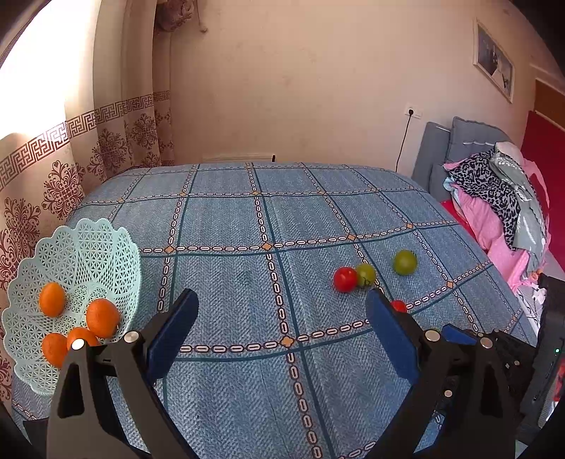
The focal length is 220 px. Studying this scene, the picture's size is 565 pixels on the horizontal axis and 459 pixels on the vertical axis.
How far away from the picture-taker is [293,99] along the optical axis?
3.414ft

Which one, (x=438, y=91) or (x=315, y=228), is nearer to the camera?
(x=315, y=228)

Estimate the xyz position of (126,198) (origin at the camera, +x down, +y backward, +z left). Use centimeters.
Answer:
(-6.2, -32.7, 28.3)

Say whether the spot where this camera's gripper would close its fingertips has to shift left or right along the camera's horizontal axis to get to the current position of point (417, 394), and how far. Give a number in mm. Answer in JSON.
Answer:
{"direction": "right", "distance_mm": 41}

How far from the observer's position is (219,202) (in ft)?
1.13

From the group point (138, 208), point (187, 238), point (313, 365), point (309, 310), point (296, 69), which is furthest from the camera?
point (296, 69)

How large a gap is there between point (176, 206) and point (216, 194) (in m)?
0.07

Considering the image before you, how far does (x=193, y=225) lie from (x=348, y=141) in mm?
1238

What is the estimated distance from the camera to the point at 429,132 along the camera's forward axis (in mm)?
1216

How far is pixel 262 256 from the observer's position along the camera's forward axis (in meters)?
0.27

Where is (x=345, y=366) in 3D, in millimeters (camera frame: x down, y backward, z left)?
(127, -171, -62)

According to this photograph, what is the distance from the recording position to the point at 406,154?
4.464 feet

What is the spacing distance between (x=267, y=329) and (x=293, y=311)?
0.03 metres

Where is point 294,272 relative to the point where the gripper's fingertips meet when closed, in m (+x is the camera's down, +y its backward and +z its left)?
(0.012, -0.125, -0.017)

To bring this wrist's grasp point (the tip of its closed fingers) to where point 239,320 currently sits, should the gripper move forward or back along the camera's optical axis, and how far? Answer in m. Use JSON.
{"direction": "forward", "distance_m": 0.069}

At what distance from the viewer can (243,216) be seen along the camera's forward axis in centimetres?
32.2

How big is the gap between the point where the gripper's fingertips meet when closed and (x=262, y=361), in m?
0.09

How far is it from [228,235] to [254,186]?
14.2cm

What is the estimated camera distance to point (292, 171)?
18.87 inches

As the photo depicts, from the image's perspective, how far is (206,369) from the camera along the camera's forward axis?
0.15m

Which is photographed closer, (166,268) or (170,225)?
(166,268)

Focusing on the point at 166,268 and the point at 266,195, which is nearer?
the point at 166,268

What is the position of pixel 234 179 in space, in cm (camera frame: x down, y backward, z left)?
(-10.5, -41.8, 9.1)

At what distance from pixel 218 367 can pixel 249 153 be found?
1.20 meters

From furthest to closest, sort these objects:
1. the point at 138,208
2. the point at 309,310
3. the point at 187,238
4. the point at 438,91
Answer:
the point at 438,91 → the point at 138,208 → the point at 187,238 → the point at 309,310

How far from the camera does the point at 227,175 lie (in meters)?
0.43

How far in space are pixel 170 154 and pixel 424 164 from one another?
171.8cm
